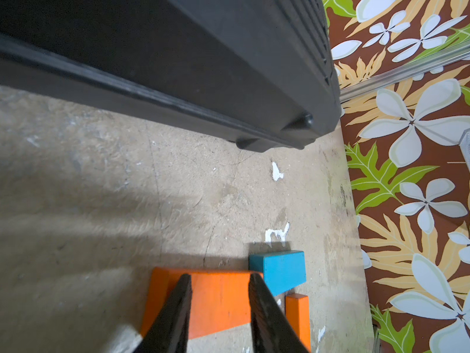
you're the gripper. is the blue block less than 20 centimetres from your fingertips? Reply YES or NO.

YES.

